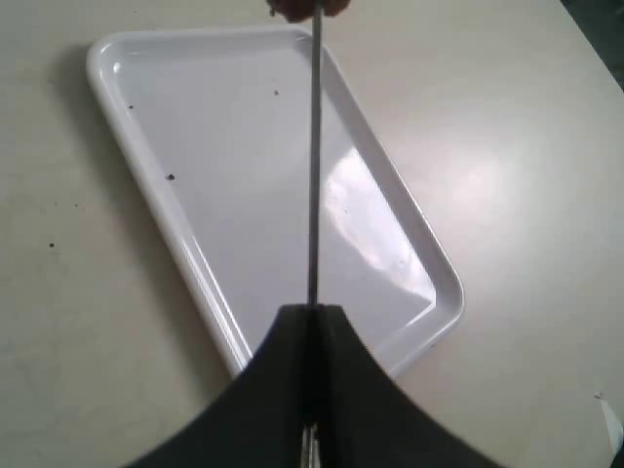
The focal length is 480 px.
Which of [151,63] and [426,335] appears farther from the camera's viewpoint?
[426,335]

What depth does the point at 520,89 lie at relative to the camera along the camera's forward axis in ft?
1.884

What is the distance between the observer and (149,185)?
0.865 ft

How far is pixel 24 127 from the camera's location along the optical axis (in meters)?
0.248

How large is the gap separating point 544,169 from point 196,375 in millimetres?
440

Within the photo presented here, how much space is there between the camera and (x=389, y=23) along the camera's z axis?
0.479 meters

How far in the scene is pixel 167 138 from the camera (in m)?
0.289

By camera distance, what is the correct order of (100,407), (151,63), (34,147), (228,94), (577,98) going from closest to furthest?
(100,407)
(34,147)
(151,63)
(228,94)
(577,98)

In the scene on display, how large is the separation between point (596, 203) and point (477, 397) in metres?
0.333

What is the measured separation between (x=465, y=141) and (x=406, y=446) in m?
0.436

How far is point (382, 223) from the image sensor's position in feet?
1.171

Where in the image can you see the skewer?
(314,166)

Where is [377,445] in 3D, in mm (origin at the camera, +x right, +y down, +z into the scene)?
(9, 31, 64)

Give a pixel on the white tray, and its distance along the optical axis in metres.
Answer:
(196, 245), 0.270 metres

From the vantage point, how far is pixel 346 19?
44.3cm

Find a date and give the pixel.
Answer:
(304, 9)

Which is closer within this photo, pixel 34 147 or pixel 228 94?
pixel 34 147

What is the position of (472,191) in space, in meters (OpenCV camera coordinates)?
(0.148, -0.019, 0.438)

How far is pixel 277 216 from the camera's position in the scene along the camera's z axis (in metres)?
0.308
